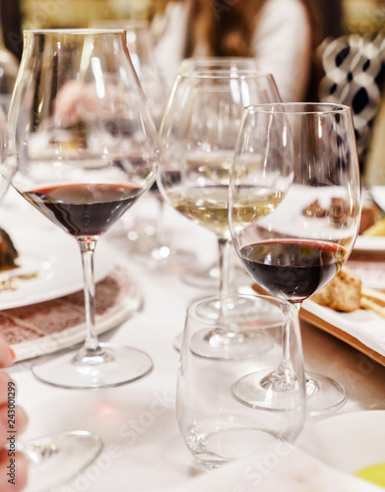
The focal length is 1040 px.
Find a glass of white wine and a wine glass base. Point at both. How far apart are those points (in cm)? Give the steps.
Glass of white wine: pixel (207, 153), depth ~ 80.7 cm
Wine glass base: pixel (94, 368), depth ~ 70.4 cm
Gap in the image plane ~ 17.4 cm
Depth gap = 80.7 - 70.4 = 10.3 cm
Distance = sqrt(gap in the image plane**2 + depth gap**2) = sqrt(17.4**2 + 10.3**2) = 20.2 cm
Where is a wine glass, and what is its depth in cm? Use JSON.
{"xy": [83, 168], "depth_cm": 70.1}
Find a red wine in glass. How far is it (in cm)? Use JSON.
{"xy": [84, 205], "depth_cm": 69.2}
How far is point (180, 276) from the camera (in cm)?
88.7
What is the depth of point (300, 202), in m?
0.634
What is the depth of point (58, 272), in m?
0.819
